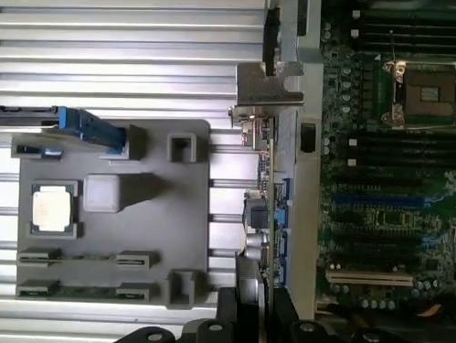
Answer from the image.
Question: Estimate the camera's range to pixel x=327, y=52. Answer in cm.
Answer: Close to 38.6 centimeters.

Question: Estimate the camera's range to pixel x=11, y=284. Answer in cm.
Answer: Close to 41.4 centimeters.

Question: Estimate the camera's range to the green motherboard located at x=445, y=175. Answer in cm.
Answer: Close to 38.3 centimeters.

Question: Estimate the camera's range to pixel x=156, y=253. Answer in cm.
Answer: Close to 40.2 centimeters.

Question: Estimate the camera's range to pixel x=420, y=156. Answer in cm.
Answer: Close to 38.3 centimeters.

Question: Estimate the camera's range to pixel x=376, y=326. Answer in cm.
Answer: Close to 36.0 centimeters.

